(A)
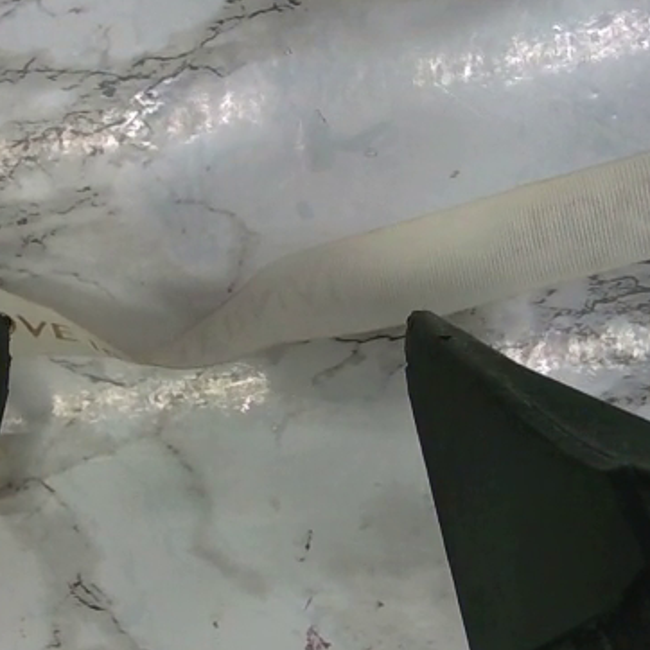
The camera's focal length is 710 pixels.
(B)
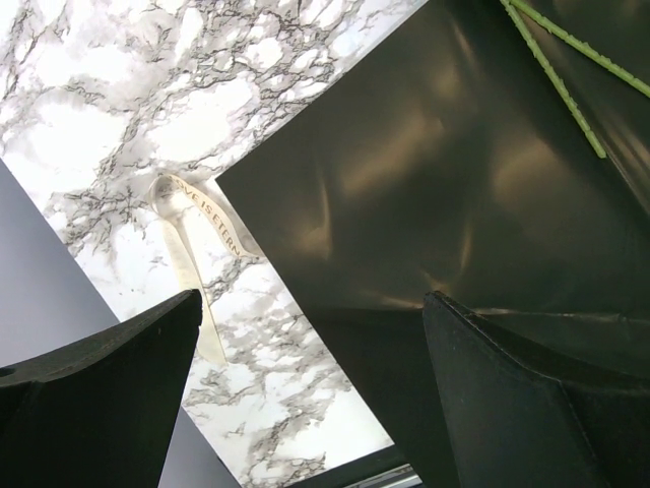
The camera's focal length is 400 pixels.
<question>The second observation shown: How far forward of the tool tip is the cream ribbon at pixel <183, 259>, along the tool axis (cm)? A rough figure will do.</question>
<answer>16</answer>
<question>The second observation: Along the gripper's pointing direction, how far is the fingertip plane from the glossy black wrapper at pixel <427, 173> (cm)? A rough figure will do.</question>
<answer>16</answer>
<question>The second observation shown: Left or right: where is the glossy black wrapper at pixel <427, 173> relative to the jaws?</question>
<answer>right</answer>
